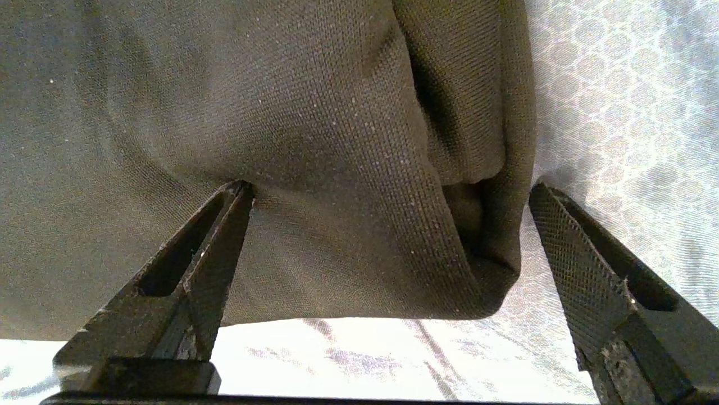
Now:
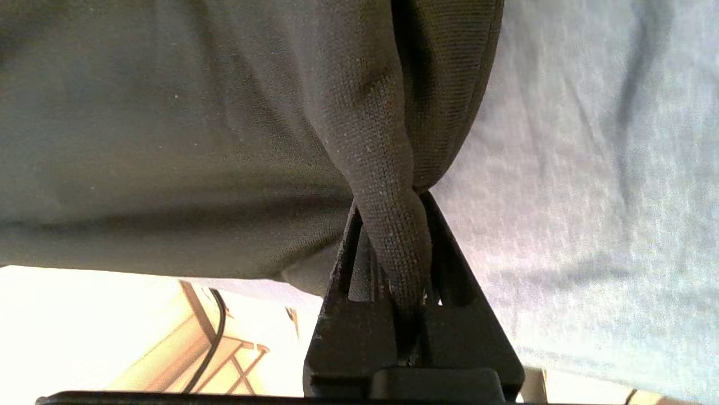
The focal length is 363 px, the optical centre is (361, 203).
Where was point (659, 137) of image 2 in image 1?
out of view
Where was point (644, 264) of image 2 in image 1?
out of view
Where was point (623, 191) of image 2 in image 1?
out of view
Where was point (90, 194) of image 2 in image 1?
out of view
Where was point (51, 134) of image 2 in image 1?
out of view
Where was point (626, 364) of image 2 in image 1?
out of view
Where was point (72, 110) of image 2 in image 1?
out of view
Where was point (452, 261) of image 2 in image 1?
on the gripper
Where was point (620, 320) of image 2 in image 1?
out of view
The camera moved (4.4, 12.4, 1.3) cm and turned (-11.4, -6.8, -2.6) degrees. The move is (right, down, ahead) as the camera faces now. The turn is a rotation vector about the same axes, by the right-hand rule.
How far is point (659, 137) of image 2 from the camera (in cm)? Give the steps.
Match in image 1: out of view, so can't triangulate
Estimated depth ~ 11.1 cm
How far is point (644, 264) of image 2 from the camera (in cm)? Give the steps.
Match in image 1: out of view, so can't triangulate
Estimated depth ~ 13.8 cm
